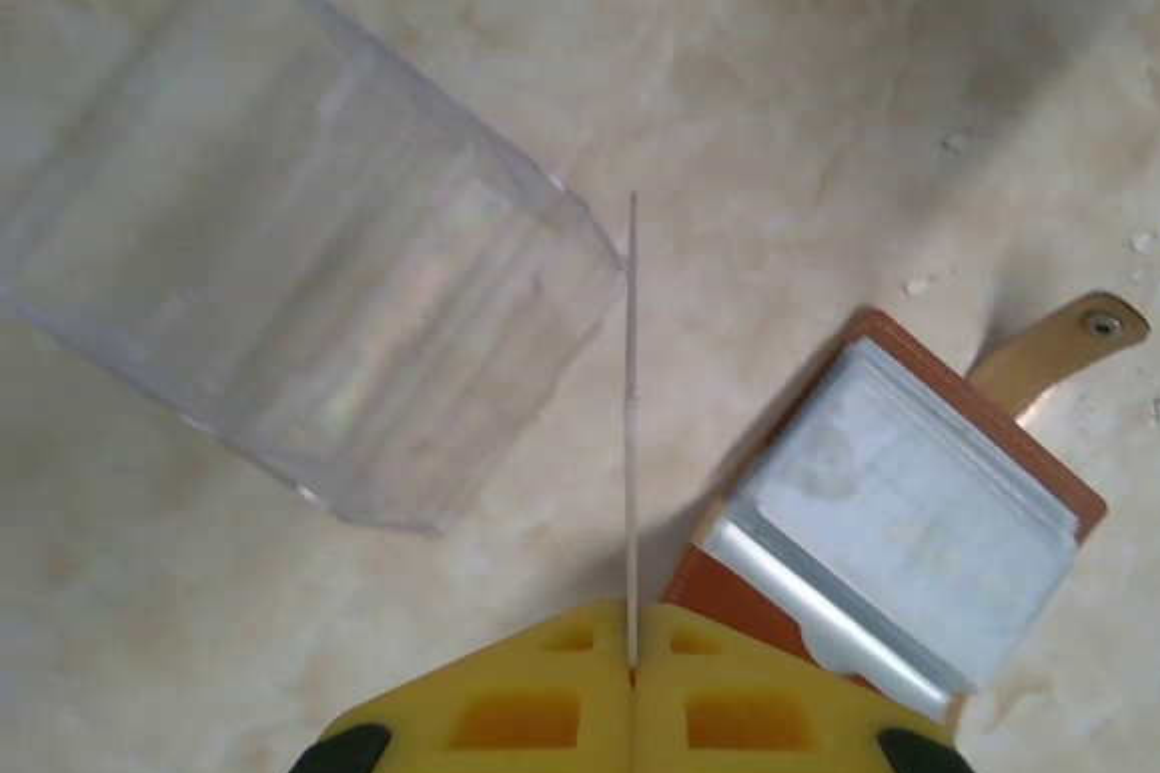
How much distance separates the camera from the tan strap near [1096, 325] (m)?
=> The tan strap near [1096, 325] sits about 0.233 meters away.
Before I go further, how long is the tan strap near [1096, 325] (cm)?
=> I'd guess 5.1 centimeters.
